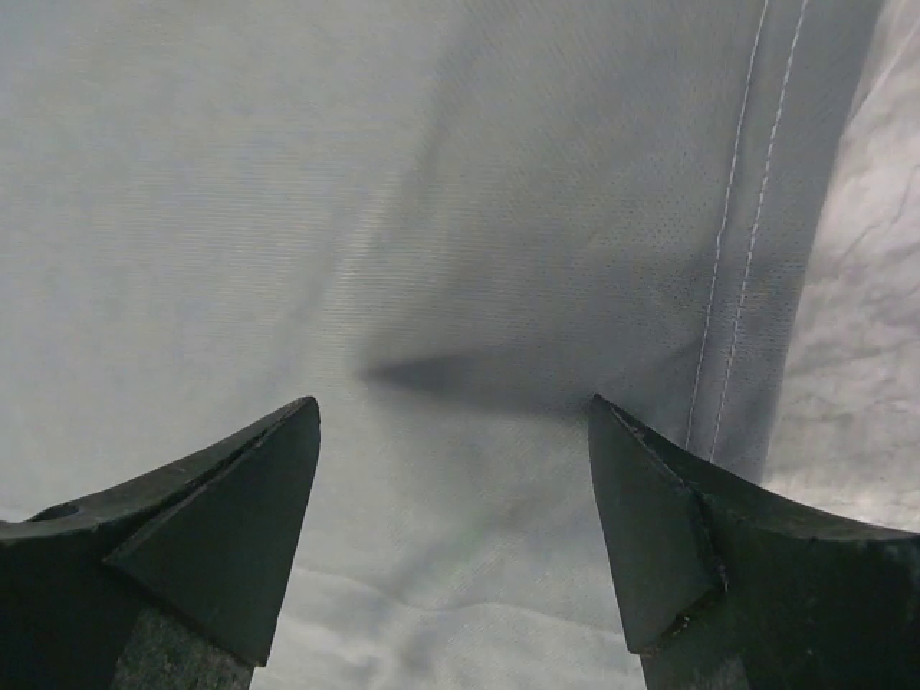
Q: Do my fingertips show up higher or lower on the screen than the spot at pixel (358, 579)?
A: Higher
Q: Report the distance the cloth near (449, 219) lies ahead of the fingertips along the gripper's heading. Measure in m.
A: 0.032
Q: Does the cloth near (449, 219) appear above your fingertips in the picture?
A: Yes
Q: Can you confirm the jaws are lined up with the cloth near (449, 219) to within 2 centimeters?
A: No
